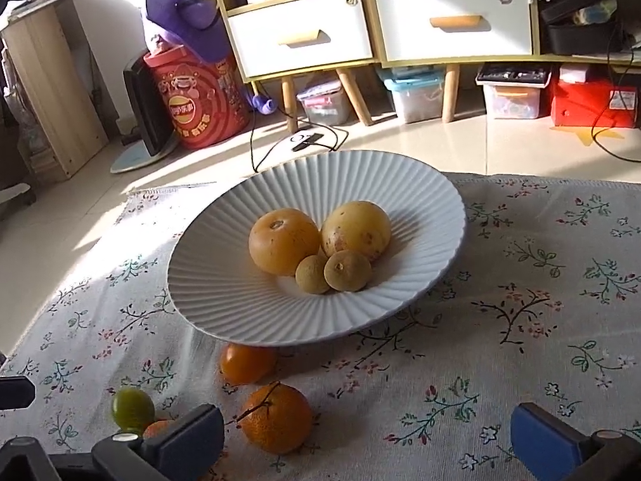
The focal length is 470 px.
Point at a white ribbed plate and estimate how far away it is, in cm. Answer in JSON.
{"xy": [213, 282], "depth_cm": 31.6}
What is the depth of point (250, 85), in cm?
124.1
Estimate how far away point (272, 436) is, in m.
0.228
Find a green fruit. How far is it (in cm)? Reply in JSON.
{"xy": [133, 410], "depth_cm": 25.5}
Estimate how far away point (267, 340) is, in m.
0.249
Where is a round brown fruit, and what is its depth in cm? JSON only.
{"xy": [284, 236], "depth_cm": 31.0}
